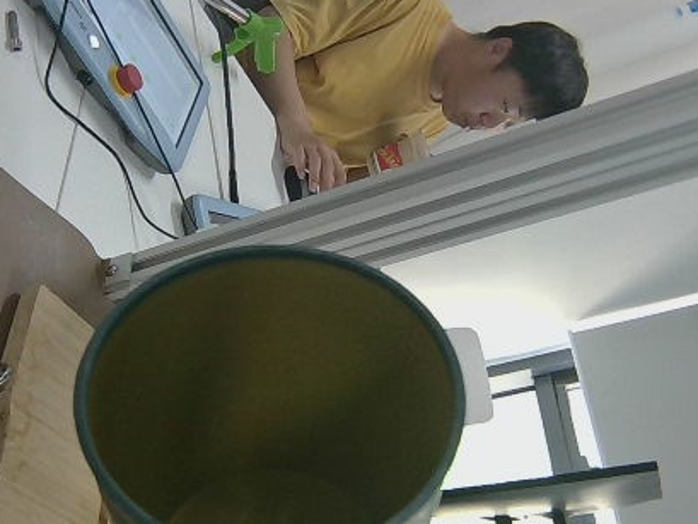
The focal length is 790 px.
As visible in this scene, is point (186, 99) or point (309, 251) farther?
point (186, 99)

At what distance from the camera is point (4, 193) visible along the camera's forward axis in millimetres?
497

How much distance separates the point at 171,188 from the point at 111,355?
80.5 cm

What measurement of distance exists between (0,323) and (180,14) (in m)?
0.759

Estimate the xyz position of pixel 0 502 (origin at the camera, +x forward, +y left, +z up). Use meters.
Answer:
(0.405, 0.184, -0.127)

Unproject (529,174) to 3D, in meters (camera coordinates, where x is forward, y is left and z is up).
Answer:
(0.495, -0.110, 0.053)

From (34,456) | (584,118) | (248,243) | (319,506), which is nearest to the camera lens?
(319,506)

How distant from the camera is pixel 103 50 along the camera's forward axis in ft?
2.698

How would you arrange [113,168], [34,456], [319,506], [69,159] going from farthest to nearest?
[113,168]
[69,159]
[34,456]
[319,506]

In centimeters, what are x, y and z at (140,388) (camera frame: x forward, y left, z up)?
(18.5, 4.9, -3.0)

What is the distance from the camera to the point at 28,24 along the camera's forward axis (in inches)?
29.96

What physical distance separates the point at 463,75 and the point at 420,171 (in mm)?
1160

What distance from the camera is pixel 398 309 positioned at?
17.4 cm

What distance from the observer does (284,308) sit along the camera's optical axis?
190 millimetres

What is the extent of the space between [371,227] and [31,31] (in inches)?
17.68

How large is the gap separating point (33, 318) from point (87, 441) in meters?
0.355

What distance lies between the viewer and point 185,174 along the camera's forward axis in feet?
3.249

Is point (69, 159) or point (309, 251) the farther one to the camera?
point (69, 159)

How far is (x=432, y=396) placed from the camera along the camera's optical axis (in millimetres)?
170

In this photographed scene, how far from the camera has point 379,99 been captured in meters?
1.658

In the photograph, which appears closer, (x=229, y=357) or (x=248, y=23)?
(x=229, y=357)

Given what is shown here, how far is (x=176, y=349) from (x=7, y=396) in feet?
0.967

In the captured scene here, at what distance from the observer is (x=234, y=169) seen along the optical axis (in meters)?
1.101
